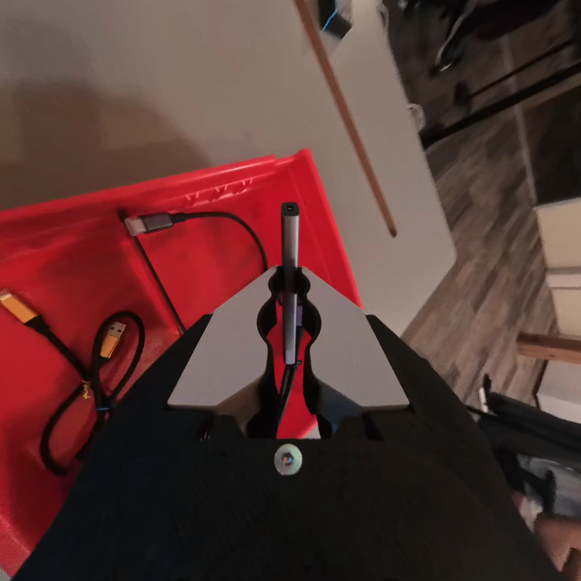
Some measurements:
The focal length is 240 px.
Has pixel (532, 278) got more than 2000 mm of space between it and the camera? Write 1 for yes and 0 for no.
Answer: 1
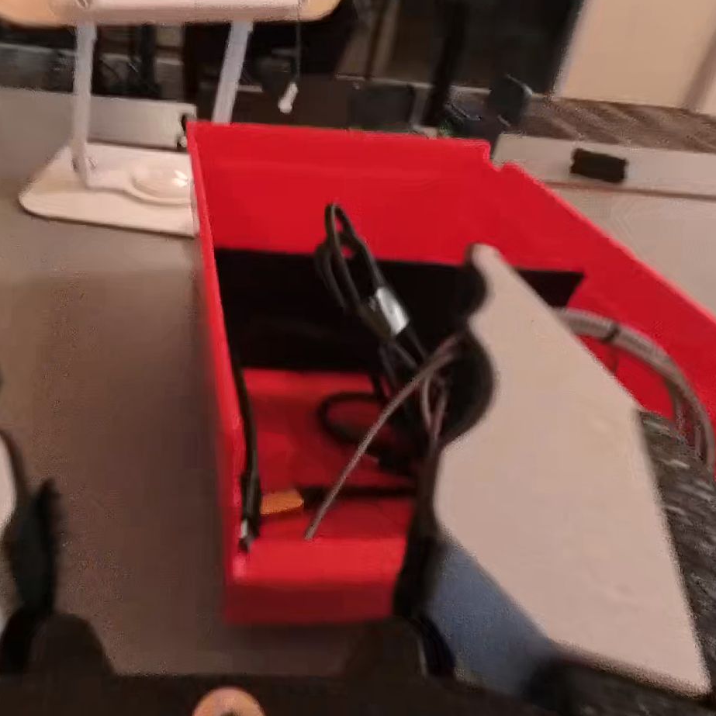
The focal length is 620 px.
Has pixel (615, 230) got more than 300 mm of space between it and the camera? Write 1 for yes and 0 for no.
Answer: 1
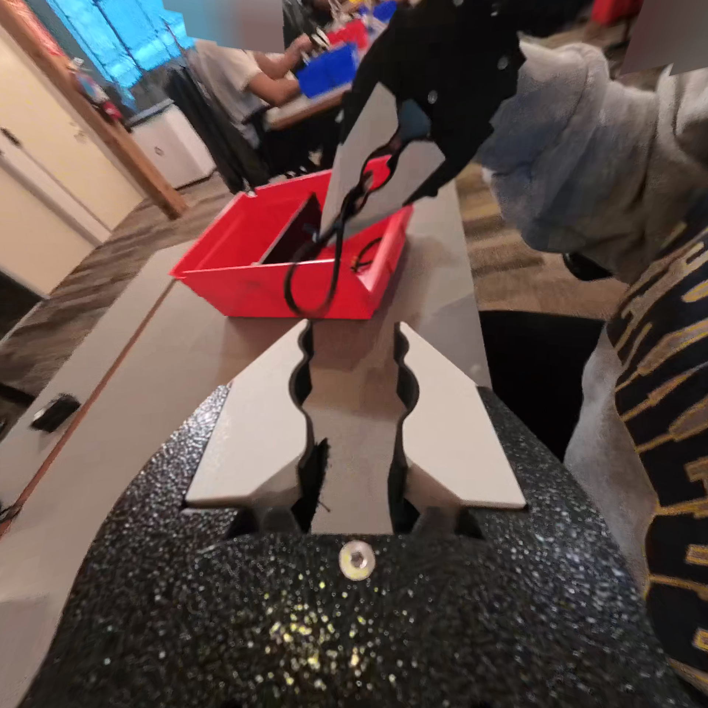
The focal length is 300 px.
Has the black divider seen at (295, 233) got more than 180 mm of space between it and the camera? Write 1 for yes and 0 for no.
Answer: 1
